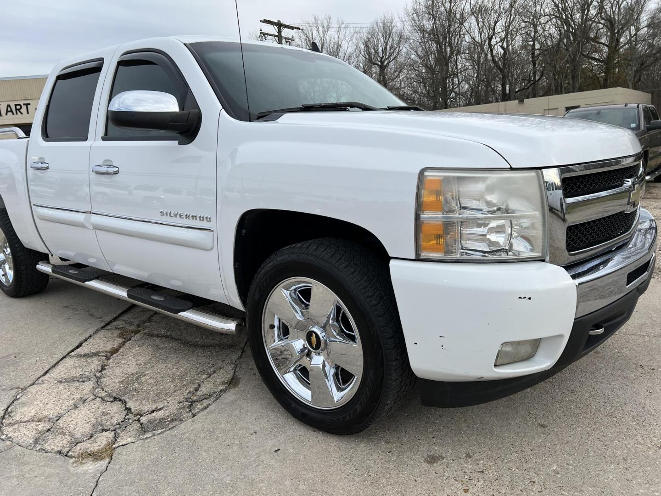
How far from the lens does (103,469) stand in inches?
82.6

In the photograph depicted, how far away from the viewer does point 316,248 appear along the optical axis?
2.10 m

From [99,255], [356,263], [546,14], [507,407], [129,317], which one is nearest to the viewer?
[356,263]

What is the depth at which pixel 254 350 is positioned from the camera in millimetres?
2457

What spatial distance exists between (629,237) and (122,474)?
242 centimetres

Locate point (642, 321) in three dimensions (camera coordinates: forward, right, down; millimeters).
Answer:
(3299, 2066, 487)

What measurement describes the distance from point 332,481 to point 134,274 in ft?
5.99

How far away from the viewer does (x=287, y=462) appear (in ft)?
6.85

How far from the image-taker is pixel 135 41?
120 inches

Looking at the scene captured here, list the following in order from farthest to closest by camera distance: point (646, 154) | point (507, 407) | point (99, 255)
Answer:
point (646, 154) → point (99, 255) → point (507, 407)

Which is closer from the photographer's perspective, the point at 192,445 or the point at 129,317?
the point at 192,445

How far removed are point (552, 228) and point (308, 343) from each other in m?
1.12

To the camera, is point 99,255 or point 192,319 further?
point 99,255

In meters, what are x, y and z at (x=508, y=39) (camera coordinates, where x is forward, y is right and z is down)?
(34.62, 12.35, -14.45)

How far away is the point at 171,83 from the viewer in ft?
9.02

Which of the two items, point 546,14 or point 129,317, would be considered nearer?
point 129,317

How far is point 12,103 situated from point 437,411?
38.7m

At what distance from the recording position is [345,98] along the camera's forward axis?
296 centimetres

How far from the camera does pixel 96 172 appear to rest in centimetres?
301

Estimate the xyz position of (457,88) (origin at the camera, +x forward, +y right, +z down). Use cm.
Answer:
(3781, 966, -1206)

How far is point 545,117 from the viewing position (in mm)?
2342

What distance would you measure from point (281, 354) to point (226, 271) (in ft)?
1.59

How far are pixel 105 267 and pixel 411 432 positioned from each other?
7.50 ft
